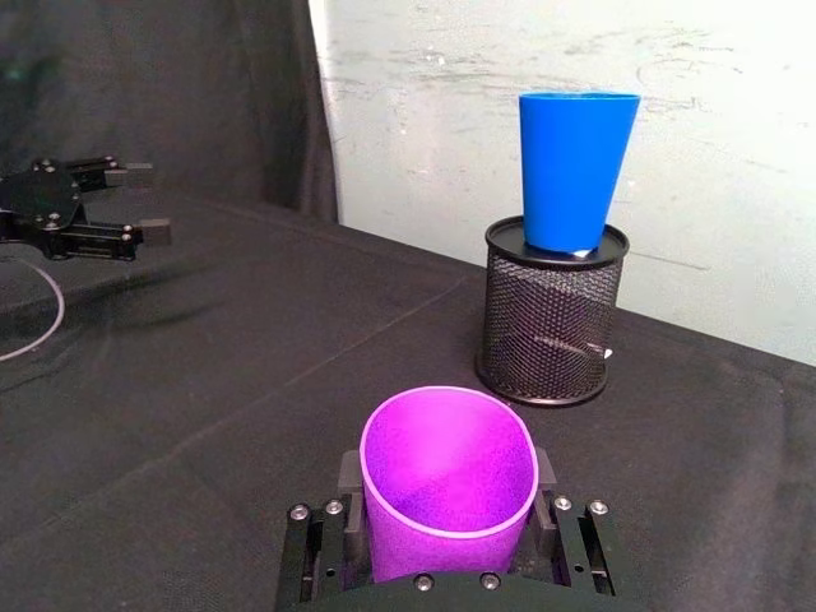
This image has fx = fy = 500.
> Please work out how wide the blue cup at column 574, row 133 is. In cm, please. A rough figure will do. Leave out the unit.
5
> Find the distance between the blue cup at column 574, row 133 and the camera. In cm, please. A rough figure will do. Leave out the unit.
25
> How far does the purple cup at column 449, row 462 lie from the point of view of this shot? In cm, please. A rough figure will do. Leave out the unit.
17
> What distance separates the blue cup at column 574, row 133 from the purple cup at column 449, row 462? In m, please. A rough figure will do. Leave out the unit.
0.18
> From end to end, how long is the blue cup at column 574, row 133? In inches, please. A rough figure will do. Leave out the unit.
3
